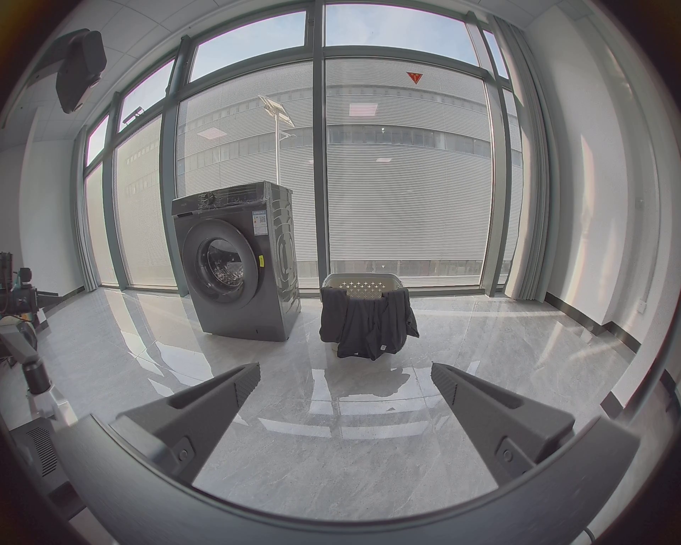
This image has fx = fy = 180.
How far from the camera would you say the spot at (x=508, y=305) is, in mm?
1198mm.
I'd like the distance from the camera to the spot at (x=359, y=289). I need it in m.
Roughly 1.031m.
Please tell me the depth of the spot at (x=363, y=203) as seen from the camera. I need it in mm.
Maybe 1342mm.
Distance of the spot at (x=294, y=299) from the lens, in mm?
Its depth is about 1159mm.
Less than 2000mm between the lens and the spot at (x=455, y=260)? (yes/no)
yes
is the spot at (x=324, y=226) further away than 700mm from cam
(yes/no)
yes
